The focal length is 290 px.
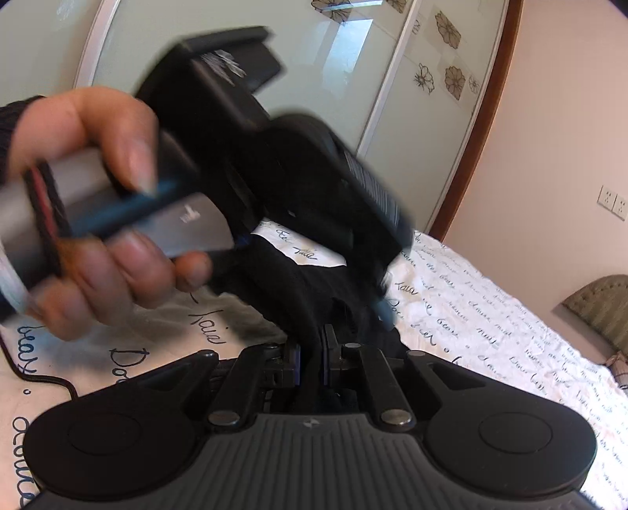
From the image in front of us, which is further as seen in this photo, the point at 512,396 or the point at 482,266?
the point at 482,266

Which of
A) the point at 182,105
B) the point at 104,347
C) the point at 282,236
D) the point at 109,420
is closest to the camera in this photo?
the point at 109,420

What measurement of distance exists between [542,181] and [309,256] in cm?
135.3

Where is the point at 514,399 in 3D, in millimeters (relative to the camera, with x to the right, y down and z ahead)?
(48, 33, 53)

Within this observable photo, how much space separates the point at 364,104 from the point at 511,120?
3.204ft

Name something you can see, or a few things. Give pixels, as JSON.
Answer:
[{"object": "pants", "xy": [298, 290]}, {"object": "socket", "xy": [612, 201]}, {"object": "black cable", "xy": [46, 379]}]

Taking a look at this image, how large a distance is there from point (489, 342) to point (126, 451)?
0.412m

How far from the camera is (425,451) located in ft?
0.154

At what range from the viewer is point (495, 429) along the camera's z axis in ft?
0.152

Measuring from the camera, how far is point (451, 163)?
50.32 inches

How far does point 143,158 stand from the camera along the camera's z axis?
0.279 ft

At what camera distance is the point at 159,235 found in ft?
0.336

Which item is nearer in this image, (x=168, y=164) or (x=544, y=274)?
(x=168, y=164)

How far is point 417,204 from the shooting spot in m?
1.268

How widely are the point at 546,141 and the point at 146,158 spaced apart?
62.93 inches

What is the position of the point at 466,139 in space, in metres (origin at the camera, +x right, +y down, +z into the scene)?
(0.771, -0.638, 1.245)

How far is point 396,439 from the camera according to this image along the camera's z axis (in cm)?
5.0

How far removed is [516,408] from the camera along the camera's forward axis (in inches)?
1.97
